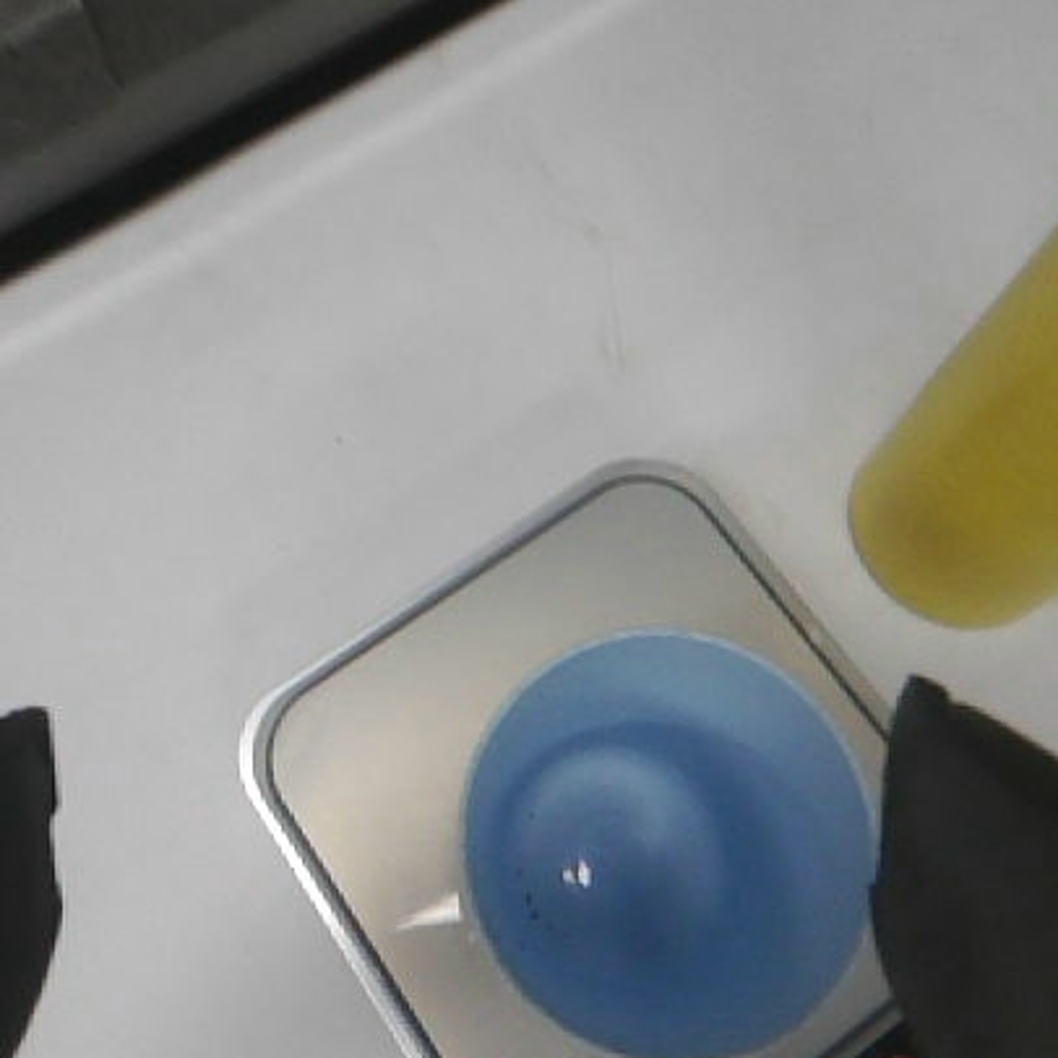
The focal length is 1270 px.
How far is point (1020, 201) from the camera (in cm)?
40.7
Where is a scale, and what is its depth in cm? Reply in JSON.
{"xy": [384, 793], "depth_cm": 30.5}
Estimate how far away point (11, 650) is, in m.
0.355
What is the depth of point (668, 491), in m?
0.332
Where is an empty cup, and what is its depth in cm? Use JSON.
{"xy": [668, 882], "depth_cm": 28.7}
